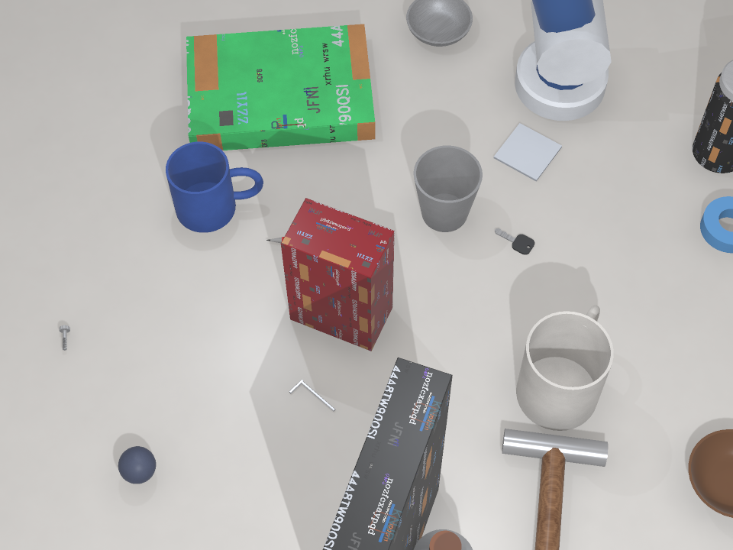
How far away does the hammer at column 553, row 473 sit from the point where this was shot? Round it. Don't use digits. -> one hundred thirty-five centimetres
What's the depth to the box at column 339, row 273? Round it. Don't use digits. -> one hundred thirty-three centimetres
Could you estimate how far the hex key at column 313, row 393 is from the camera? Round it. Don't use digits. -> one hundred forty-three centimetres
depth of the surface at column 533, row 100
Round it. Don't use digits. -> one hundred fifty-nine centimetres
